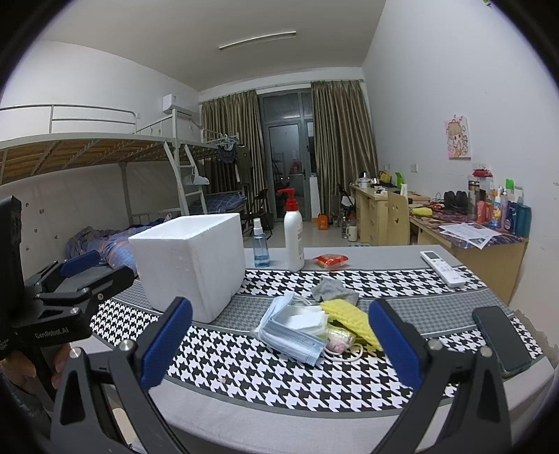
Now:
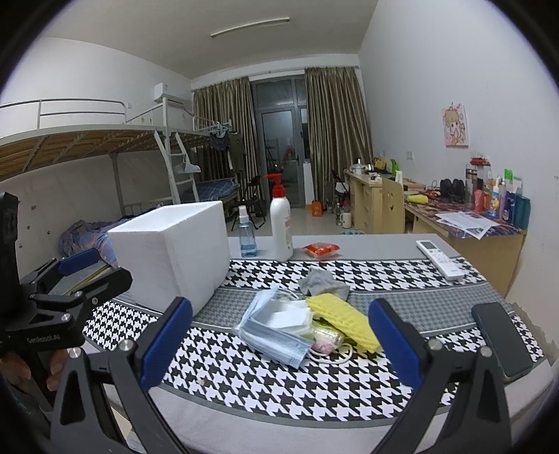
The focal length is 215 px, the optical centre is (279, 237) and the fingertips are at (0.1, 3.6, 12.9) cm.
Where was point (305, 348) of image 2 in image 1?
[320, 347]
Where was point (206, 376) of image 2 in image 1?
[227, 375]
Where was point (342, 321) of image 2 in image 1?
[353, 322]
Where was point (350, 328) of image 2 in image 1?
[361, 328]
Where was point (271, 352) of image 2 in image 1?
[289, 351]
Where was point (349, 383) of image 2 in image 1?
[361, 378]
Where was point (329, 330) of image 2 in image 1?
[342, 330]
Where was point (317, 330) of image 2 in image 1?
[331, 331]
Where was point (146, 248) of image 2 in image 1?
[170, 255]
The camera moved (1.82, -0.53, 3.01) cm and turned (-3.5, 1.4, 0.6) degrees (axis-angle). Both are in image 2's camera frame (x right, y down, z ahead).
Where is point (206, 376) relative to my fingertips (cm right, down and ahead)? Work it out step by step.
Same point in image 1: (227, 375)
Lens distortion: too large to triangulate
Depth by eye ≈ 21.6 cm
Right of the camera ≈ -9.2 cm
Down from the camera ≈ 17.4 cm
Offset = (right, down, depth) - fingertips = (-9.2, 17.4, 21.6) - (0.1, 3.6, 12.9) = (-9.3, 13.8, 8.7) cm
Would the fingertips close on that exact spot? no
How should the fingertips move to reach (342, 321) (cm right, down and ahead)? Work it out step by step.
Same point in image 1: (353, 322)
Lens distortion: too large to triangulate
Depth by eye ≈ 24.0 cm
Right of the camera ≈ 7.6 cm
Down from the camera ≈ 10.1 cm
Offset = (right, down, depth) - fingertips = (7.6, 10.1, 24.0) - (0.1, 3.6, 12.9) = (7.5, 6.5, 11.1) cm
Would the fingertips close on that exact spot? no
